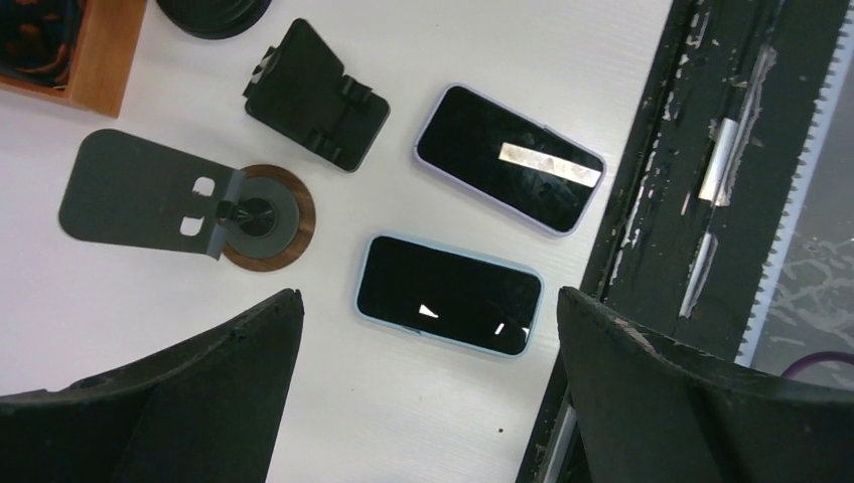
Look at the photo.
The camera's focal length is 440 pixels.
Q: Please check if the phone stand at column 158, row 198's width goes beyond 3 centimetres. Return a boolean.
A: True
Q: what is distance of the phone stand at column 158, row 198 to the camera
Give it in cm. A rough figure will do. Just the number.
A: 28
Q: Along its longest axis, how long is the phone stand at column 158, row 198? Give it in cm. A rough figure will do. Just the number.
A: 17
